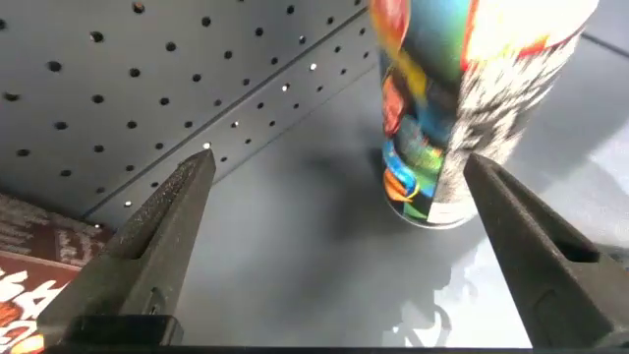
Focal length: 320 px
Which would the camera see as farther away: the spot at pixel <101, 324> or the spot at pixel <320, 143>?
The spot at pixel <320, 143>.

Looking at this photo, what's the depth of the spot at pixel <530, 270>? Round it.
9 centimeters.

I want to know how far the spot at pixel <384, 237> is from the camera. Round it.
22 centimeters.

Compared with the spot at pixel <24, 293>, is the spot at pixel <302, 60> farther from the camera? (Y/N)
Y.

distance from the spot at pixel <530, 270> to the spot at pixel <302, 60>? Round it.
20 centimeters.

